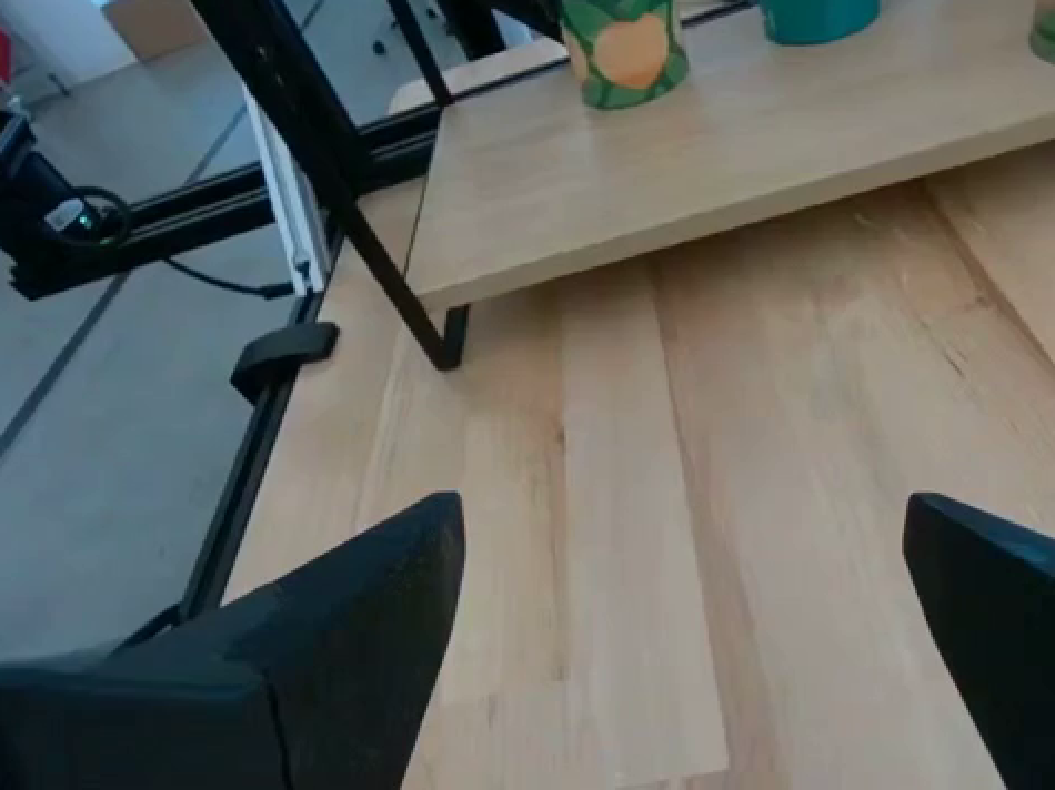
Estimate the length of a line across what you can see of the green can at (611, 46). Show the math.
True size ~ 6.0 cm
Edges: (569, 54), (680, 33)
Apparent size = sqrt((680 - 569)**2 + (54 - 33)**2) = 113 px
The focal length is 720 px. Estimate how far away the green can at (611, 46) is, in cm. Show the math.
Depth = focal length * true size / apparent size = 720 * 6.0 / 113 = 38.2 cm
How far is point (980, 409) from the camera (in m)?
0.253
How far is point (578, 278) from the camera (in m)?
0.372
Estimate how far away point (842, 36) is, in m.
0.378
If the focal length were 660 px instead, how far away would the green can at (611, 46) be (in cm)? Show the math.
Depth = focal length * true size / apparent size = 660 * 6.0 / 113 = 35.0 cm
